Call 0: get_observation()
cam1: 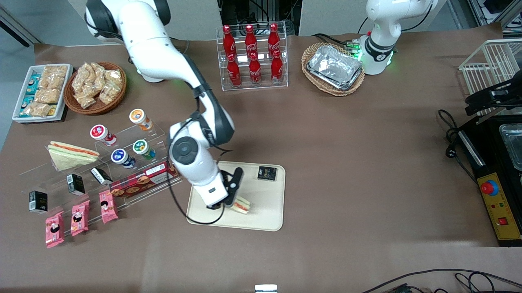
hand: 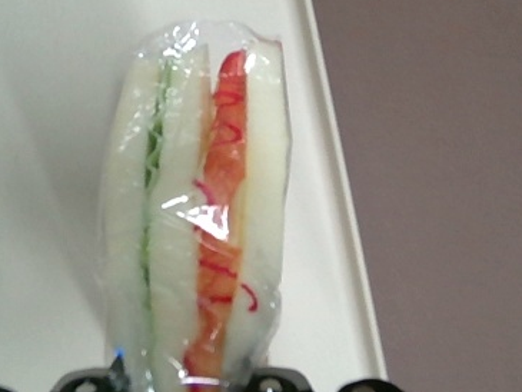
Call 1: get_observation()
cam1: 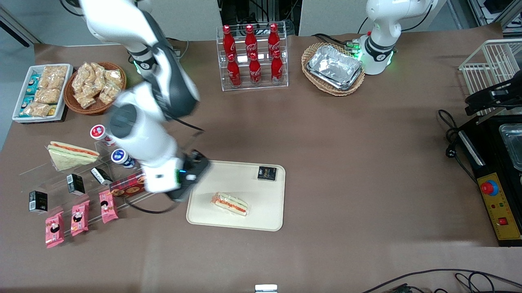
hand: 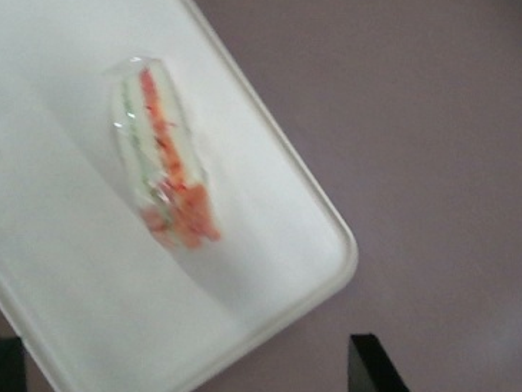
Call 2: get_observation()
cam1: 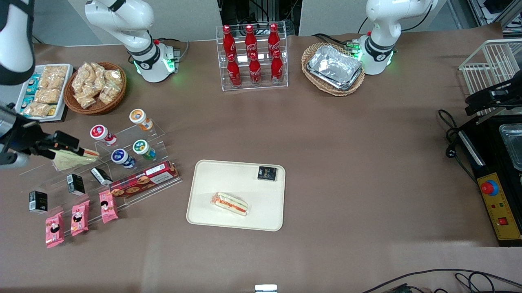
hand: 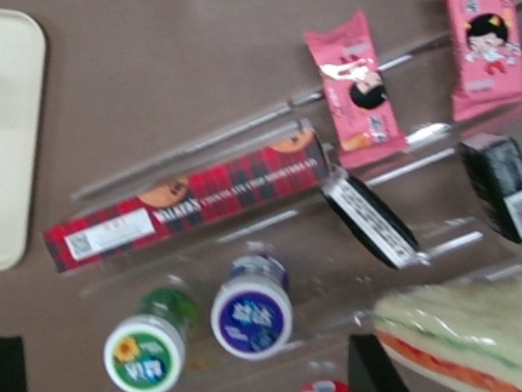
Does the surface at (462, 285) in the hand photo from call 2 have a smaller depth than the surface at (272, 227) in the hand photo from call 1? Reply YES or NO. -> YES
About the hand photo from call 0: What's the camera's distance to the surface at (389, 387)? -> About 11.3 cm
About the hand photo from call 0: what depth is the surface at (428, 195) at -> About 29.8 cm
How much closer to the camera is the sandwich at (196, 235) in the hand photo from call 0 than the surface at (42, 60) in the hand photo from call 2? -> 40.6 cm
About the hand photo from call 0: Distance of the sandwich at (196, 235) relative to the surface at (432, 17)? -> About 22.2 cm
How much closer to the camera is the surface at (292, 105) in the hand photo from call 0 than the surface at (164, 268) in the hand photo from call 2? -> 26.7 cm
